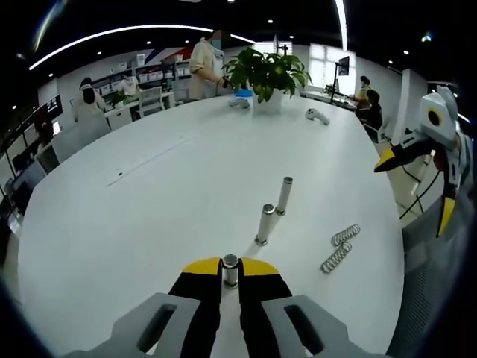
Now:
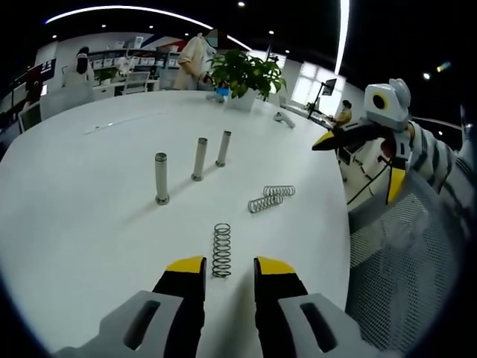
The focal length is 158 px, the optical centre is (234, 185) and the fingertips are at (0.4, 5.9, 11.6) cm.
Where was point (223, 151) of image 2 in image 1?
[284, 199]
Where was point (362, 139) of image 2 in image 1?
[418, 153]
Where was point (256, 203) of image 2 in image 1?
[330, 261]
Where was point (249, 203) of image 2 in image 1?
[323, 264]
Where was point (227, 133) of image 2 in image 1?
[288, 181]
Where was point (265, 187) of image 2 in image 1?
[333, 236]
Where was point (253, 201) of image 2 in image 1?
[327, 260]
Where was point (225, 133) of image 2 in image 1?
[285, 181]
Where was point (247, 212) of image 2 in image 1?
[320, 271]
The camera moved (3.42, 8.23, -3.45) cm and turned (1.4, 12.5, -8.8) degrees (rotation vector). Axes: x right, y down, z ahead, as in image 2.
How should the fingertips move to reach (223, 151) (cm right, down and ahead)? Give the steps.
In image 1: (284, 199)
Lens distortion: small
Without the rotation = (284, 199) rotated by (-1.4, -12.5, 8.8) degrees = (245, 207)
Parallax in y = 207 - 151 = 56 px
Pixels from centre = 207 - 185 = 22 px
Depth = (focal length × move down - pixels from centre × move ahead) / parallax = (158 × 8.23 - 22 × (-3.45)) / 56 = (1300.34 - (-75.9)) / 56 = 1376.24 / 56 = 24.6 cm
Right of the camera = (x - centre x) × depth / focal length = (223 - 234) × 24.6 / 158 = -1.7 cm
Down from the camera = (y - centre y) × depth / focal length = (151 - 185) × 24.6 / 158 = -5.3 cm
Offset = (right, down, depth) - fingertips = (-1.7, -5.3, 24.6) - (0.4, 5.9, 11.6) = (-2.1, -11.2, 13.0) cm
Would closing now pinch that exact spot? no
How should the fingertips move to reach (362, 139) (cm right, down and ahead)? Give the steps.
In image 1: (418, 153)
Lens distortion: too large to triangulate
Estimated depth ≈ 19.6 cm
Right of the camera ≈ 22.0 cm
Down from the camera ≈ -8.0 cm
Offset = (right, down, depth) - fingertips = (22.0, -8.0, 19.6) - (0.4, 5.9, 11.6) = (21.6, -13.9, 8.0) cm
Would closing now pinch that exact spot? no
